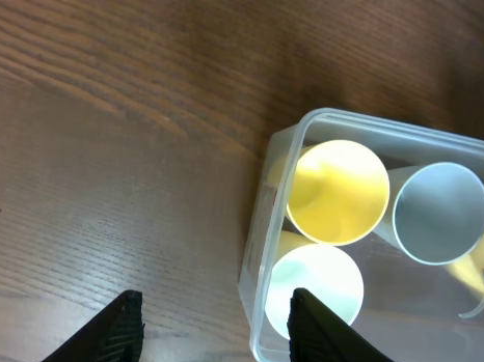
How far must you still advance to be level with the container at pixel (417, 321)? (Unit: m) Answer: 0.191m
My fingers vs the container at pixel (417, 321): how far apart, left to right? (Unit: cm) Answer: right by 22.5cm
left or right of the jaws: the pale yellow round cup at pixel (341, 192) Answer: right
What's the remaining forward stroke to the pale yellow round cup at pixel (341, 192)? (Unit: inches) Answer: 7.3in
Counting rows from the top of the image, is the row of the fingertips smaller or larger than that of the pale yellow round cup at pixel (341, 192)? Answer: larger
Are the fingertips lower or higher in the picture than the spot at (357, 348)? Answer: higher
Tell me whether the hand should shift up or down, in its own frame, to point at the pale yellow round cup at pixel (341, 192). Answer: down
